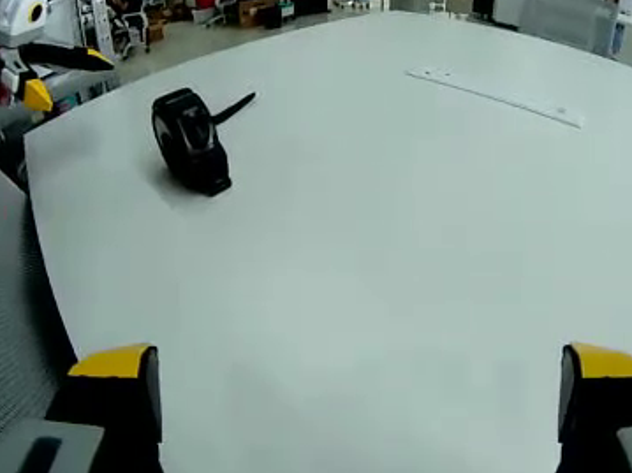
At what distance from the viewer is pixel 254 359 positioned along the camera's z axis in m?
0.215

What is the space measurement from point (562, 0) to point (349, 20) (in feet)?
3.570

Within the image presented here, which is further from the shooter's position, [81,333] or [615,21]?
[615,21]

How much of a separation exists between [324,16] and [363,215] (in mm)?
4769

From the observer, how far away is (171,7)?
15.301ft

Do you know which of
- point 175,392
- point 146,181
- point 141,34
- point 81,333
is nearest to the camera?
point 175,392

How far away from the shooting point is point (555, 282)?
0.230 metres

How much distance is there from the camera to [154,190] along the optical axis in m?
0.355

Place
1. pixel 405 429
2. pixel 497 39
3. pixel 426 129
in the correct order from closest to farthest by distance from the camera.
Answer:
pixel 405 429
pixel 426 129
pixel 497 39

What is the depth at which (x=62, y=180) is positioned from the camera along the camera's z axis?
1.270 ft

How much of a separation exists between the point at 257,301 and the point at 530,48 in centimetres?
88.9

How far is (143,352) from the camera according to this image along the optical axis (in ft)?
0.357

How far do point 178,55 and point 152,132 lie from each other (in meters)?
3.565

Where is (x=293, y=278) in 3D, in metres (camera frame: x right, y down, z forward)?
(-0.016, 0.030, 0.261)

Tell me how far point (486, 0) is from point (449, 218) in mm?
5905

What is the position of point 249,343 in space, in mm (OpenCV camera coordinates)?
(-42, 67, 223)

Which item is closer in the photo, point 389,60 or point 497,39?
point 389,60

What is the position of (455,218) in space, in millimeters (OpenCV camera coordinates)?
(114, -13, 292)

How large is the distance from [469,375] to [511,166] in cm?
24.5

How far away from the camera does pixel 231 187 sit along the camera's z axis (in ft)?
1.145

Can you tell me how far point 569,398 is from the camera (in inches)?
3.33

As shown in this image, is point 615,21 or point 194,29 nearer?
point 615,21

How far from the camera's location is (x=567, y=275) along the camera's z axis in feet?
0.763
